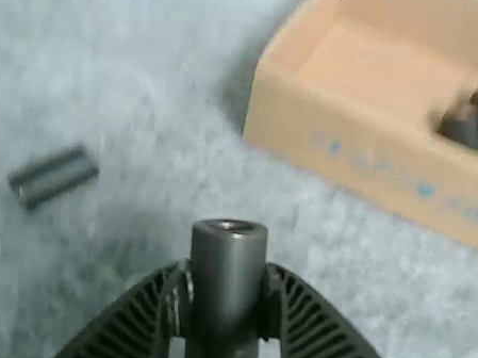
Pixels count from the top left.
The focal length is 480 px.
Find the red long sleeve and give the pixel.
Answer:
no red long sleeve in this image
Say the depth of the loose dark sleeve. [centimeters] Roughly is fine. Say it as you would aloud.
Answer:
twenty centimetres
